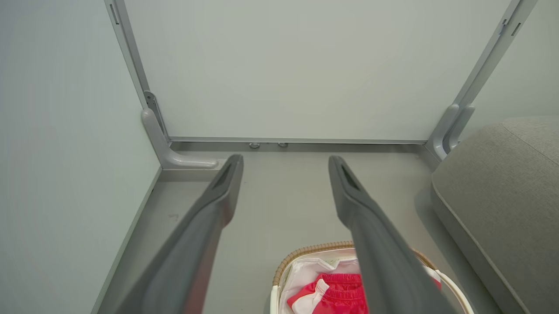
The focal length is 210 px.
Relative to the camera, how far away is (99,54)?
1.130ft

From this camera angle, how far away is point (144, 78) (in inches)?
21.89

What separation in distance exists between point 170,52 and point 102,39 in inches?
7.34

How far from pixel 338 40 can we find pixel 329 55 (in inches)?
1.62

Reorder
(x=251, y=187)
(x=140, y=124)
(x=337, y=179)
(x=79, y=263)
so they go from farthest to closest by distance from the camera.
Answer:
(x=251, y=187) → (x=140, y=124) → (x=79, y=263) → (x=337, y=179)

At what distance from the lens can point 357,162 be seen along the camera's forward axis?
0.788 m

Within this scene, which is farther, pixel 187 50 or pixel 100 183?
pixel 187 50

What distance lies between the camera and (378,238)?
63mm

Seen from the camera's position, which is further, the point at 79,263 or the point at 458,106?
the point at 458,106

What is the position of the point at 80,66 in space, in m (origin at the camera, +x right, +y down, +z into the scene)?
(-0.303, -0.126, 0.306)

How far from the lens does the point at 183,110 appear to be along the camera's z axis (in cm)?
63.2

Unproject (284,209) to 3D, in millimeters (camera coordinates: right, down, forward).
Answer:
(15, 175, 611)

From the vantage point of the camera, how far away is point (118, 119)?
1.318 ft

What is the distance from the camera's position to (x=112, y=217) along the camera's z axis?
38.9cm

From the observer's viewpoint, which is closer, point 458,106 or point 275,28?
point 275,28

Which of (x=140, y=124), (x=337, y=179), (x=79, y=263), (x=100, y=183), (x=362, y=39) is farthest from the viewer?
(x=362, y=39)

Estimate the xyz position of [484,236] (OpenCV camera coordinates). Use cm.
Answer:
(43.3, 18.6, 42.7)

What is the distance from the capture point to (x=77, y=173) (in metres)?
0.308

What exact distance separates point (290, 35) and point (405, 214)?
601mm

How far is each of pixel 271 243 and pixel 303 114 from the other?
0.393 meters

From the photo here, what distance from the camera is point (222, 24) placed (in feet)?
1.628

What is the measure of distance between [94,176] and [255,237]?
36.6 cm

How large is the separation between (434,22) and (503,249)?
0.550 m
